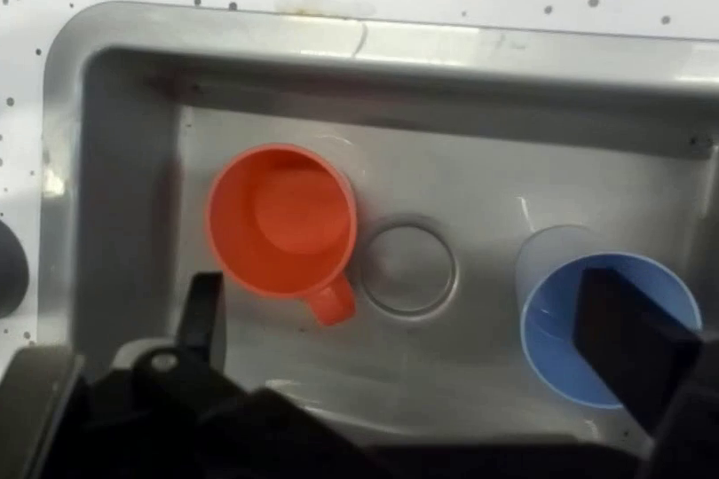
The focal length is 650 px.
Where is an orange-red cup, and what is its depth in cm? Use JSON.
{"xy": [280, 200], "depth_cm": 28.3}
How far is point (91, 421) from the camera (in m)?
0.11
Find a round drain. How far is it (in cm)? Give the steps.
Location: (406, 258)
Endpoints: (360, 270), (454, 270)
Size in the image = 454 − 360 = 94 px
Physical size ≈ 4.0 cm
Depth = focal length × physical size / size in the image = 650 × 4.0 / 94 = 27.7 cm
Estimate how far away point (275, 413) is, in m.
0.10
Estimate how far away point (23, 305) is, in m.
0.25
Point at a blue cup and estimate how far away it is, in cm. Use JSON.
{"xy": [536, 265], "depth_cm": 22.2}
